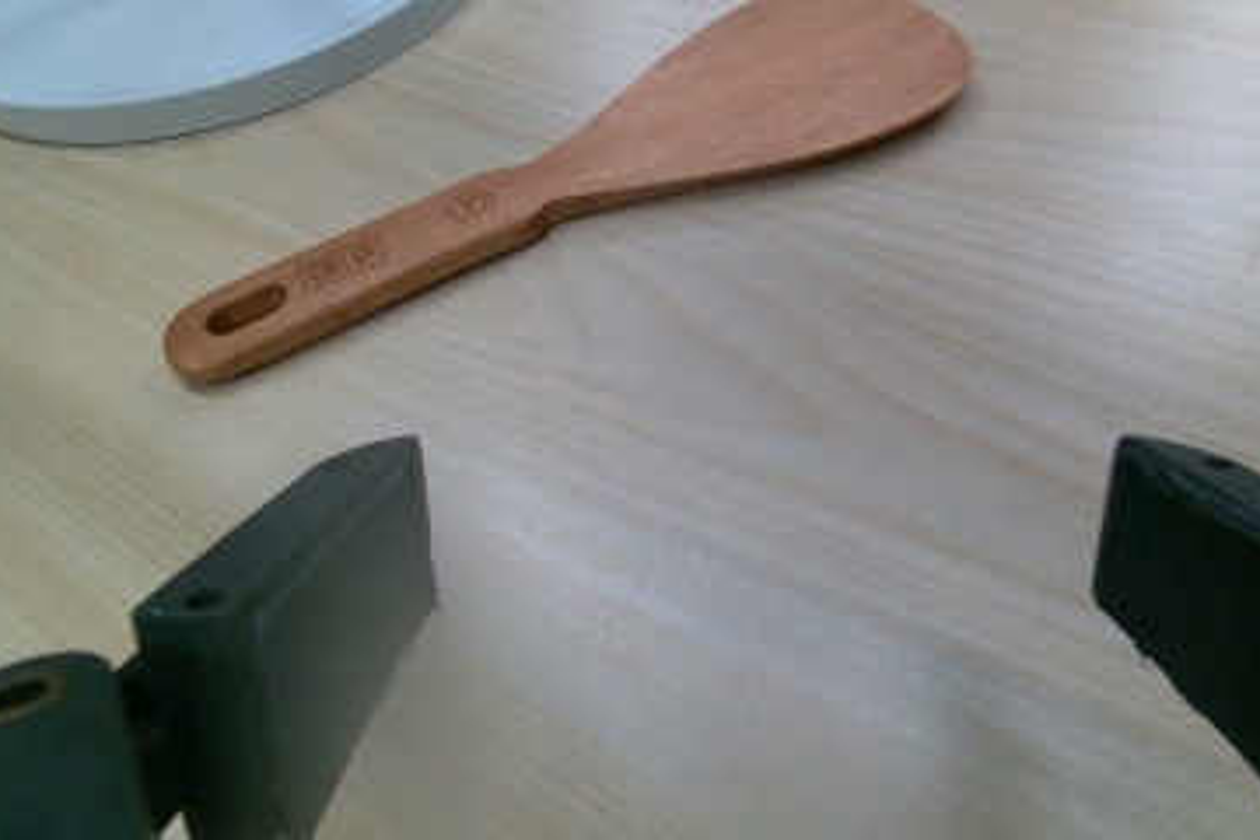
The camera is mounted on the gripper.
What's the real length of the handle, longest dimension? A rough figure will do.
around 4 inches
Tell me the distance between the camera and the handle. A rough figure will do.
around 7 inches
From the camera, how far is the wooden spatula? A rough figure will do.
around 8 inches
